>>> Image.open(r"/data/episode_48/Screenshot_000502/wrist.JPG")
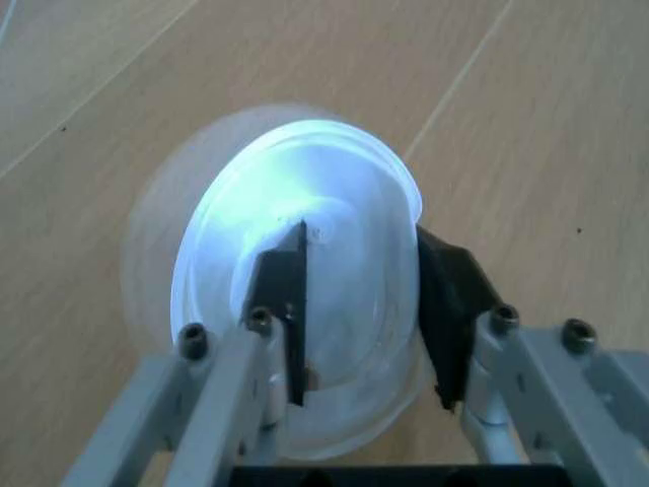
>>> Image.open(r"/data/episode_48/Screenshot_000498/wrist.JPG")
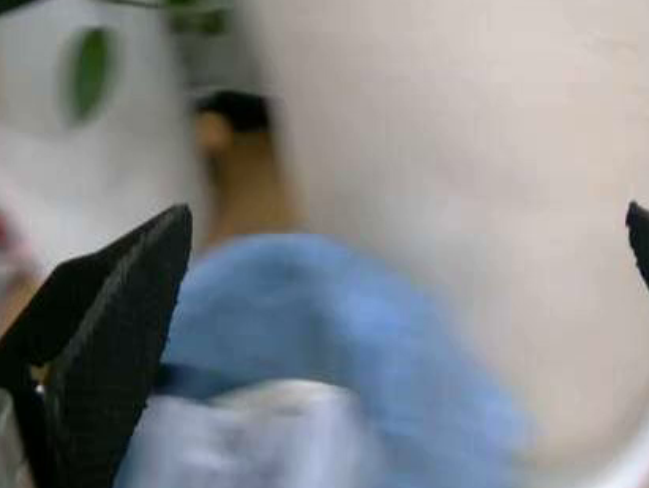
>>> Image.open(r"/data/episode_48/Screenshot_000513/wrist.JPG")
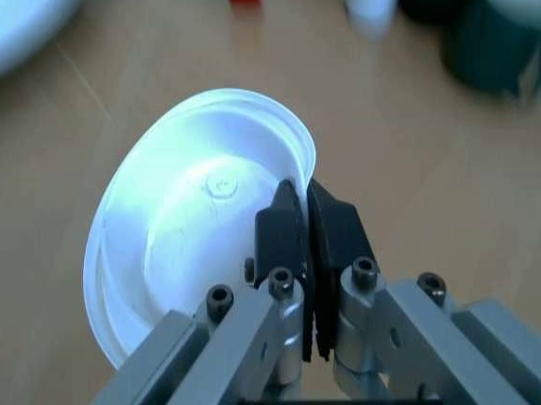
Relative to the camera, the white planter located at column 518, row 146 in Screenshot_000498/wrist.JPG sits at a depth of 0.296 m.
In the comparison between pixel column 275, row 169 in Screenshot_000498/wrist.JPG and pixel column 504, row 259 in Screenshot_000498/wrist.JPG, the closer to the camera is pixel column 504, row 259 in Screenshot_000498/wrist.JPG.
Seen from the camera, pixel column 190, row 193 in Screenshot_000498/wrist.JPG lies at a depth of 0.941 m.
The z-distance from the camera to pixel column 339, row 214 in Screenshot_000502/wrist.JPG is 0.145 m.
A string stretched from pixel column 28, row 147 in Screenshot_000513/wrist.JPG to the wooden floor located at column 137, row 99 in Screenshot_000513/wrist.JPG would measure 0.129 m.
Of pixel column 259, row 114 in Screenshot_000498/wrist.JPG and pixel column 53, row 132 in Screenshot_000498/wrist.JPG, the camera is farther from pixel column 259, row 114 in Screenshot_000498/wrist.JPG.
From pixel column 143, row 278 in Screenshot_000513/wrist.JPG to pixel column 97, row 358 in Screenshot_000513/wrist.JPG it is 0.149 m.
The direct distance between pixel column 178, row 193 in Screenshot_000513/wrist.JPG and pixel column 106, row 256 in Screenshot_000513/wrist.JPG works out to 0.041 m.
